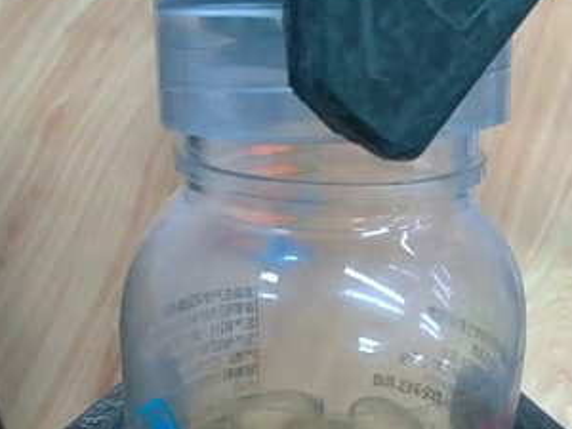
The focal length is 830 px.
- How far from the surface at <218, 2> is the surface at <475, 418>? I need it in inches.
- Estimated: 2.1 in.
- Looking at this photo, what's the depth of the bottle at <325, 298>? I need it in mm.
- It's about 87 mm away.
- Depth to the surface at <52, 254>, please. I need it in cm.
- Somewhere near 40.7 cm.
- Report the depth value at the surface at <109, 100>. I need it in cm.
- Around 44.7 cm.
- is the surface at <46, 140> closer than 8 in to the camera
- no
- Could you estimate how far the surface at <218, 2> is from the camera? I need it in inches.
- Depth: 3.4 in.
